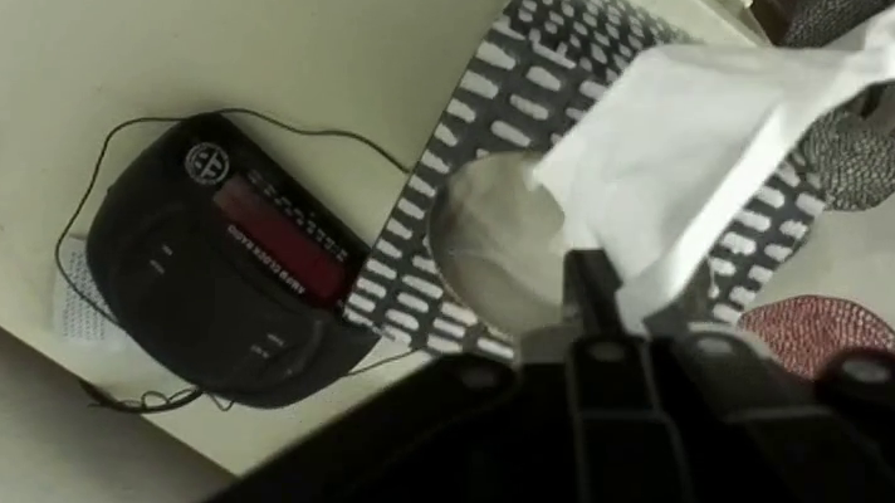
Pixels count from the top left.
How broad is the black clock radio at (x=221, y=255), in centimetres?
13.5 cm
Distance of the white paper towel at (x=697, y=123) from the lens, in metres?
0.151 m
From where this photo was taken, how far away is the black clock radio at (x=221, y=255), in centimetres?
40.5 cm
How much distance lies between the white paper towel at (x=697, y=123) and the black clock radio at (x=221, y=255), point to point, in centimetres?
29.2 cm
